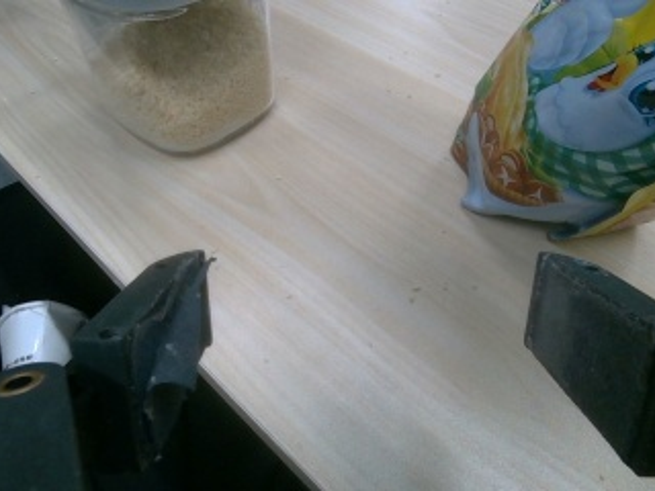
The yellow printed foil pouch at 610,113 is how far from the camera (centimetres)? It's 12.5 cm away.
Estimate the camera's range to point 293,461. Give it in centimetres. I'd say 13.3 cm.
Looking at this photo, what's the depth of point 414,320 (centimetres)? Looks like 16.1 cm.
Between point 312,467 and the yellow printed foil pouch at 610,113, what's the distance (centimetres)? roughly 13.4 cm
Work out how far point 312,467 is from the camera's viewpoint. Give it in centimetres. Somewhere near 13.2 cm.
